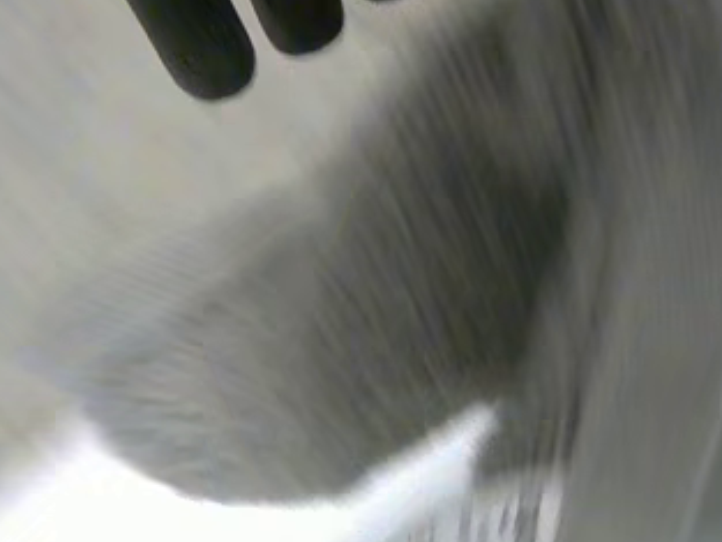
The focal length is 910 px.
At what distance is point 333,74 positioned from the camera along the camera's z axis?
659 mm

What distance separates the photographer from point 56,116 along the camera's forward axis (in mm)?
616

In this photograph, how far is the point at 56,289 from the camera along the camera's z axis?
636 millimetres

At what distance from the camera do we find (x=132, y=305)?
0.650m

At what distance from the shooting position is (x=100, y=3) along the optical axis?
610 millimetres

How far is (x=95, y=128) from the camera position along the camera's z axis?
624 millimetres

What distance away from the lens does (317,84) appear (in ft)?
2.157

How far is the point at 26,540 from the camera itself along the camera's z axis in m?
0.616
